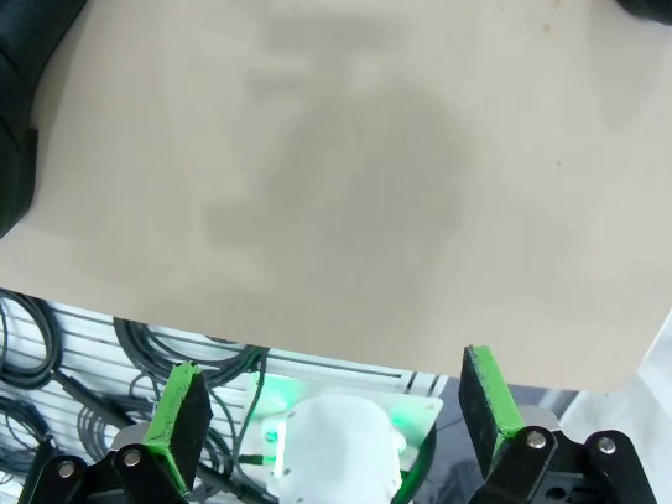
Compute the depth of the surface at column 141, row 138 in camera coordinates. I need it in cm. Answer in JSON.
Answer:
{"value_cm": 25.2}
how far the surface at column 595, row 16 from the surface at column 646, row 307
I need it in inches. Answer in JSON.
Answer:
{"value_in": 9.6}
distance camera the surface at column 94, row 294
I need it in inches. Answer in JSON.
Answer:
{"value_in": 11.7}
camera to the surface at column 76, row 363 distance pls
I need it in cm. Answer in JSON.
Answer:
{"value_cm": 50.0}
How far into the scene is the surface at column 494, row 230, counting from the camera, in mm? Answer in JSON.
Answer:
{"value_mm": 289}
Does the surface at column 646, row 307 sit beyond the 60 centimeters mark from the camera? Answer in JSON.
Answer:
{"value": false}
